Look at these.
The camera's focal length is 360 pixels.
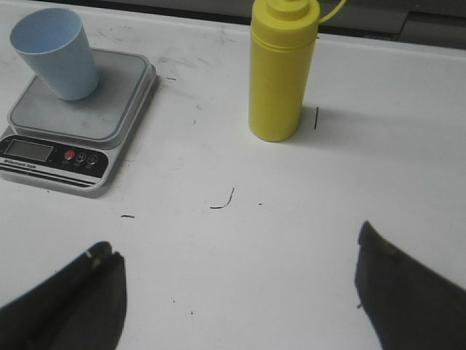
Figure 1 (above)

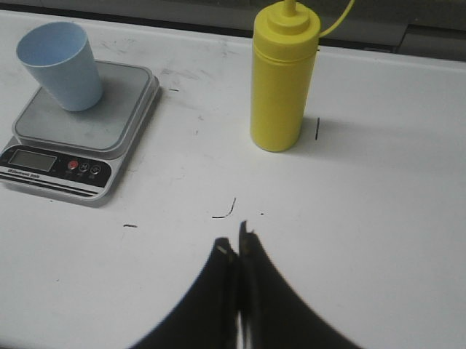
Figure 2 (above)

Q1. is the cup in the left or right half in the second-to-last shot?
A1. Left

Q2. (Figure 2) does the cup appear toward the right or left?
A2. Left

